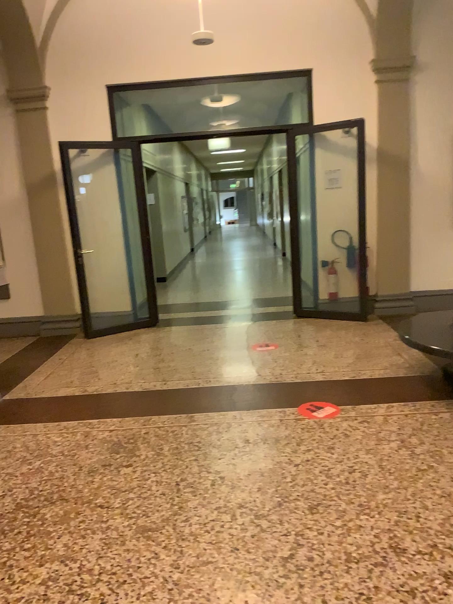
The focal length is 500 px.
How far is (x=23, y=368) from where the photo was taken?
196 inches

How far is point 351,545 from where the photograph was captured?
216 centimetres

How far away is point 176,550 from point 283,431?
1243 millimetres

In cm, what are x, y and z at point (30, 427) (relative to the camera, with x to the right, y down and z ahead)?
(-139, 94, 358)

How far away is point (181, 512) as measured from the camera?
2471 mm

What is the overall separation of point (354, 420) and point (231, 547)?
4.79ft

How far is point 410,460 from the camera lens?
281 cm

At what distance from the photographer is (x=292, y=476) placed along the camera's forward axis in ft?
8.95

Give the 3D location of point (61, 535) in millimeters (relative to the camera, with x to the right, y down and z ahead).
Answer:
(-769, 1126, 2346)

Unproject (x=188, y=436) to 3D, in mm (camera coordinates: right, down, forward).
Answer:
(-242, 928, 3293)

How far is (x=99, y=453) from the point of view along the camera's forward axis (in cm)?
313

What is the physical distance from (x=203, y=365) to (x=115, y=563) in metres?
2.58

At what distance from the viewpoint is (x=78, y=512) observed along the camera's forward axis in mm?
2518

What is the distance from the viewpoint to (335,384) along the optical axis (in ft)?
13.1

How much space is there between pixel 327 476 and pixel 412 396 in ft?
4.21

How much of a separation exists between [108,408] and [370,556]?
2.32m

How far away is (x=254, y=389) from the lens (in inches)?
158
